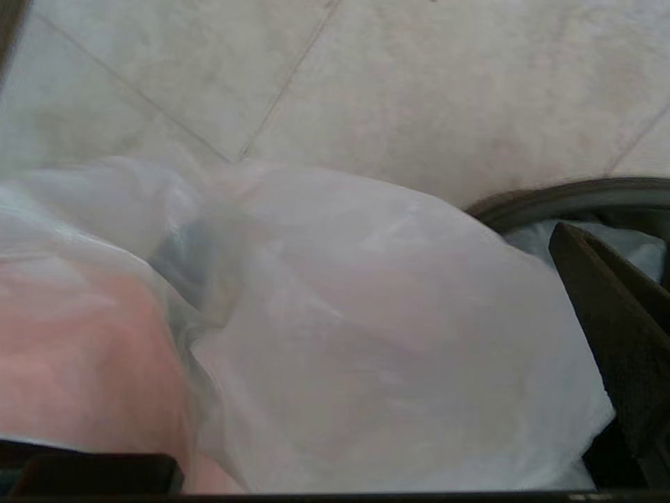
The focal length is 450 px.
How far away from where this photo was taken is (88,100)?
0.539m

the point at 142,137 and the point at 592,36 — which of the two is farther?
the point at 142,137

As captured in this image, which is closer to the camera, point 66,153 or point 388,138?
point 388,138

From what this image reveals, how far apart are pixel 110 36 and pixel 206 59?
126 mm

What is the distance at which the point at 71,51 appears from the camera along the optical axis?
531mm

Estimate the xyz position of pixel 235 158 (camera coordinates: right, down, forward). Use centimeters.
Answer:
(-11.0, -10.3, 50.2)

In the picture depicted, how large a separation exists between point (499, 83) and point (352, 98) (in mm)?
141

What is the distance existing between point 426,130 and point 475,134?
0.155 feet

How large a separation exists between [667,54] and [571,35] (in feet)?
0.256

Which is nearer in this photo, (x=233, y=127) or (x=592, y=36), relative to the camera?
(x=592, y=36)

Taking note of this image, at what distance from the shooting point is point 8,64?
21.98 inches

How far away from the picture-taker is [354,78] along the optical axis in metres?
0.445

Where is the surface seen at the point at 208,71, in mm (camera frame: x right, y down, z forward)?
(-136, -194, 487)

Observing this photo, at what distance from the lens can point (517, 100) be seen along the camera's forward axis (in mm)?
408

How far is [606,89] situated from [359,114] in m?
0.225

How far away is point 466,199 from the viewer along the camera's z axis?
0.444m

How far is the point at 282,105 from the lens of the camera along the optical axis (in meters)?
0.472

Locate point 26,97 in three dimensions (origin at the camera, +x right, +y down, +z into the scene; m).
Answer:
(-0.382, -0.191, 0.563)

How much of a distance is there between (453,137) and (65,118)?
1.522 ft

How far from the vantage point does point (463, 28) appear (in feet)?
1.327

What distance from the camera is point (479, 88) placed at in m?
0.415
